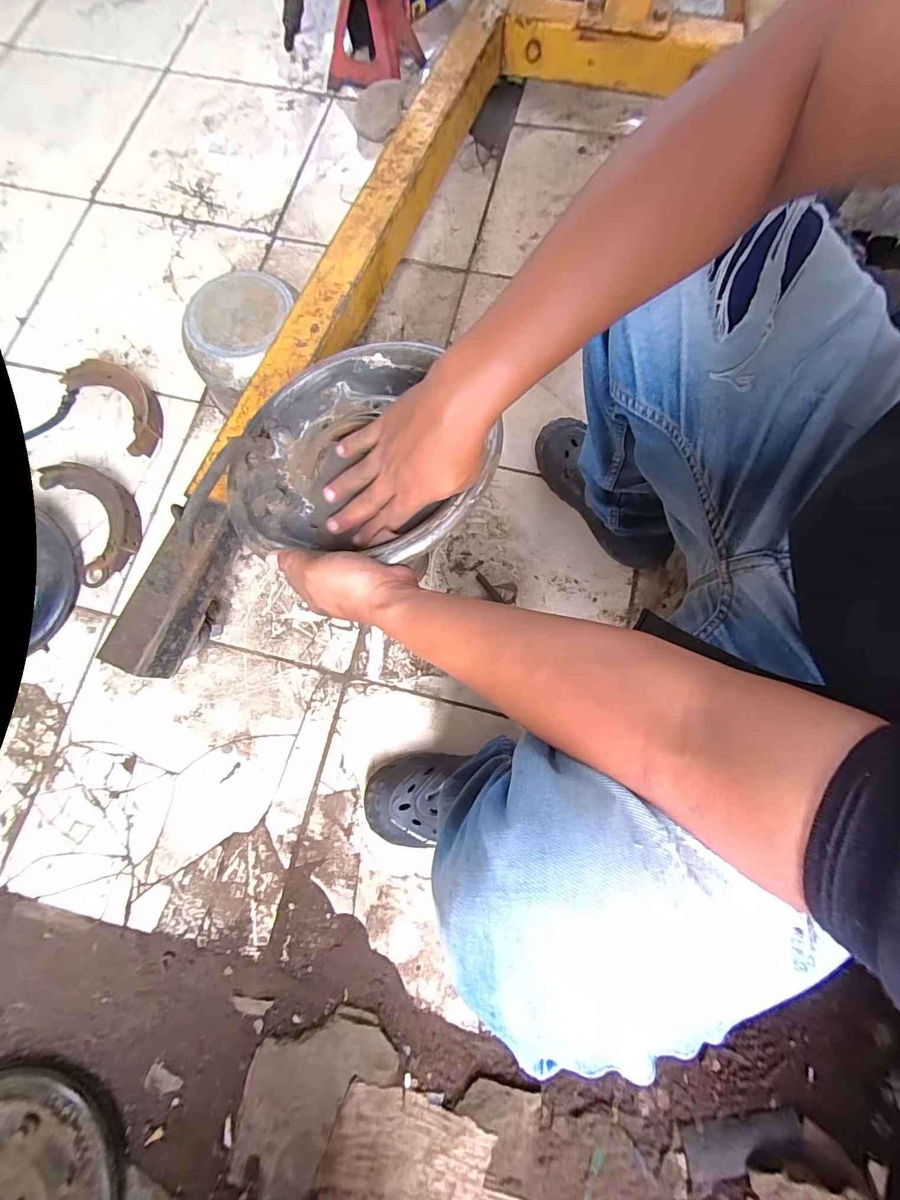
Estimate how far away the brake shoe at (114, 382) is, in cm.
75.6
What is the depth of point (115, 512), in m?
0.69
